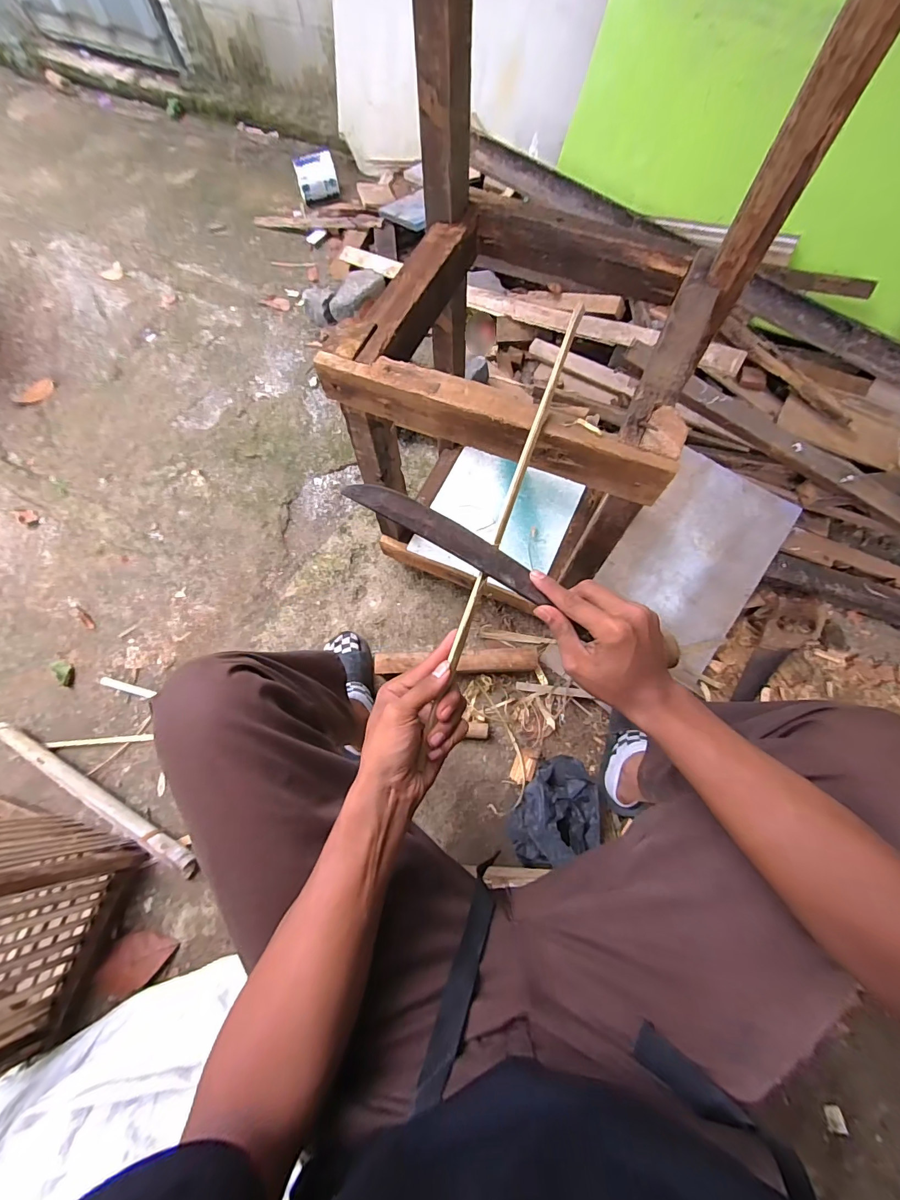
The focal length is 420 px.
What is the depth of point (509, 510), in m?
0.402
